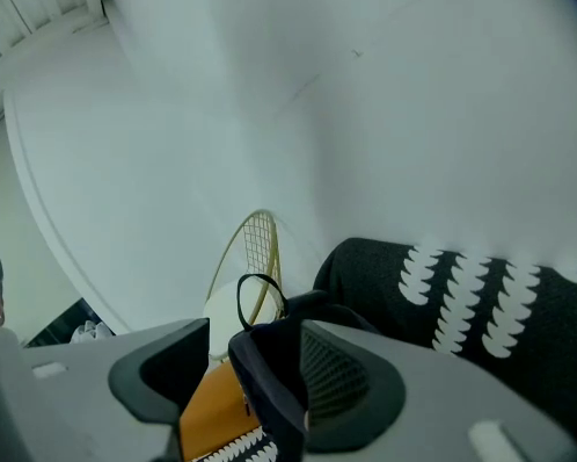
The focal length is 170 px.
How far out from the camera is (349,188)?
30.9 cm

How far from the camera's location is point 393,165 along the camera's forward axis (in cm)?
23.1

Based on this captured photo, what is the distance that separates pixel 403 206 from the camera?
24.9 cm

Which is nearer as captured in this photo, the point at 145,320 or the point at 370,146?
the point at 370,146

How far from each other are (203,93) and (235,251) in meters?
0.776

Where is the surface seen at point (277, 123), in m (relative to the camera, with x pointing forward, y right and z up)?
(0.336, -0.017, 0.224)

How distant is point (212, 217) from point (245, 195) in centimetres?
57.1

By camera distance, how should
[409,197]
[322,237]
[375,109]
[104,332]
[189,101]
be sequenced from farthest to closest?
[104,332] → [189,101] → [322,237] → [409,197] → [375,109]

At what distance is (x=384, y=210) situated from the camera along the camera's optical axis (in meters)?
0.280

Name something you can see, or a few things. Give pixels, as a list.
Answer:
- black mesh strap (276,391)

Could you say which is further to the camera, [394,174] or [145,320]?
[145,320]

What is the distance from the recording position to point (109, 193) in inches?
29.11

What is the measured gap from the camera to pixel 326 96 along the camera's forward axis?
239 millimetres

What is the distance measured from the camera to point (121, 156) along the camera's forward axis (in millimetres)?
751

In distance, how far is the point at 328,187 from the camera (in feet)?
1.125

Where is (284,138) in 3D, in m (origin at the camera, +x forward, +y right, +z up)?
(0.350, -0.004, 0.194)

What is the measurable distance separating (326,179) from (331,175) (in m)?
0.016

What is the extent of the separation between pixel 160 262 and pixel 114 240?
34.5 centimetres
